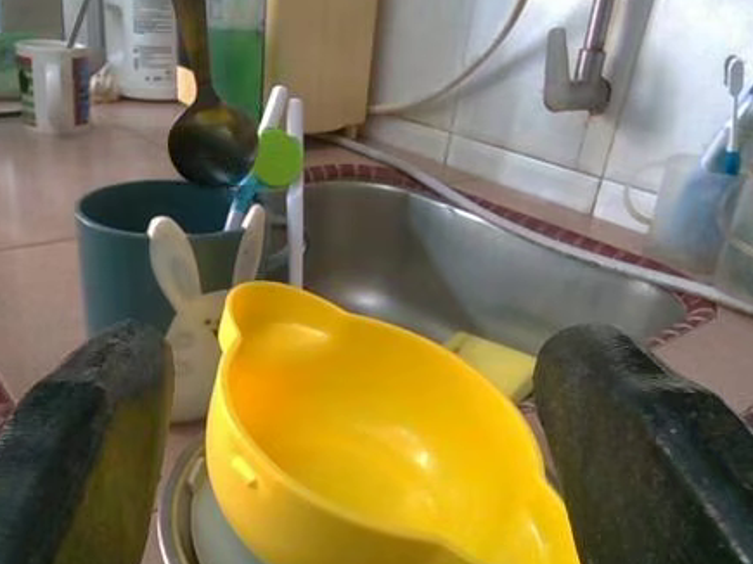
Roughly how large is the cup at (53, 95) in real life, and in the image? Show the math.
Physical size ~ 10.1 cm
Edge pixels: (53, 40), (53, 132)
Size in pixels = 132 - 40 = 92 px
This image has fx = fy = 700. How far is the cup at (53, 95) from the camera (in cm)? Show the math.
Depth = focal length * physical size / size in pixels = 700 * 10.1 / 92 = 76.8 cm
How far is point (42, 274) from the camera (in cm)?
45.4
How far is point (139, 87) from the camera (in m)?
0.984
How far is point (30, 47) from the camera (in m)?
0.754
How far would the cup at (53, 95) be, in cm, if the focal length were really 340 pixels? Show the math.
Depth = focal length * physical size / size in pixels = 340 * 10.1 / 92 = 37.3 cm
